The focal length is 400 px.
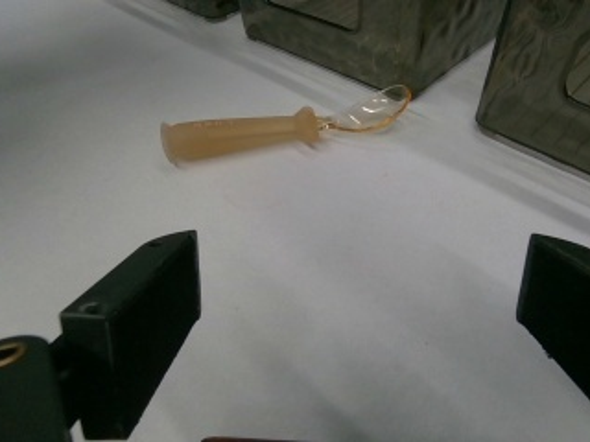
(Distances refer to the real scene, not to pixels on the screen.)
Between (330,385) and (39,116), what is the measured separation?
0.250 metres

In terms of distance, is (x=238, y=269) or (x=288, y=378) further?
(x=238, y=269)

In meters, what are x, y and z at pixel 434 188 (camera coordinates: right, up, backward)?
(0.064, 0.015, -0.181)

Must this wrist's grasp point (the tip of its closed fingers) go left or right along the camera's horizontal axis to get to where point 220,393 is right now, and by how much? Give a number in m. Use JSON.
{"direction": "left", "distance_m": 0.040}

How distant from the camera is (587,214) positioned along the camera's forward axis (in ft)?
0.527

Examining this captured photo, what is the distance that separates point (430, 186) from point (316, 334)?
8.8cm

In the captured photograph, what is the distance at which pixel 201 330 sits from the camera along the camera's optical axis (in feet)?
0.492

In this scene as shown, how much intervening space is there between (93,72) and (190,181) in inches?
6.12

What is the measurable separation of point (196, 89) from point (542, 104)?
199 mm

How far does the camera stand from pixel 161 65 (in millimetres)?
289

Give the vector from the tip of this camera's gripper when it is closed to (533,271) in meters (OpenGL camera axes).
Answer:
(0.040, -0.005, 0.023)

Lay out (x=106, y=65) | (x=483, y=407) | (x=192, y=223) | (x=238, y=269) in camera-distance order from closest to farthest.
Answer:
1. (x=483, y=407)
2. (x=238, y=269)
3. (x=192, y=223)
4. (x=106, y=65)

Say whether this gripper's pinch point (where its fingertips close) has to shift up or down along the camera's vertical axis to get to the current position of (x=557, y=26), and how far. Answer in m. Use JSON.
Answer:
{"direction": "up", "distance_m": 0.081}

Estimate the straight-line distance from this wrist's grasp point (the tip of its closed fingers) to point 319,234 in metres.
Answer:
0.061

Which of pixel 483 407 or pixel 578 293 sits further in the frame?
pixel 483 407

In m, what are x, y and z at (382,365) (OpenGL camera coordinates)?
(0.029, -0.048, -0.133)

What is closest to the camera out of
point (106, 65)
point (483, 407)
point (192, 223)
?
point (483, 407)

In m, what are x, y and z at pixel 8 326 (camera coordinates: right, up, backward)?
(-0.112, -0.042, -0.163)

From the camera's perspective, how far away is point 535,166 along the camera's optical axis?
0.181m

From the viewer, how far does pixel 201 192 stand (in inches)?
7.81

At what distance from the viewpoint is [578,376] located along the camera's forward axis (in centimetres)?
7.8

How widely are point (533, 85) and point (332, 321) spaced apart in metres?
0.131

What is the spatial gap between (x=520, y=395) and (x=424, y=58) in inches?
6.66

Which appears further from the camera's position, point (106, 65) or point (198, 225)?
point (106, 65)

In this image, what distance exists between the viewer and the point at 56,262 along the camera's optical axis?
182 mm

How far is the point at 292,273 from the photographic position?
6.34 inches

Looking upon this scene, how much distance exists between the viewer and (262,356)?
0.461ft
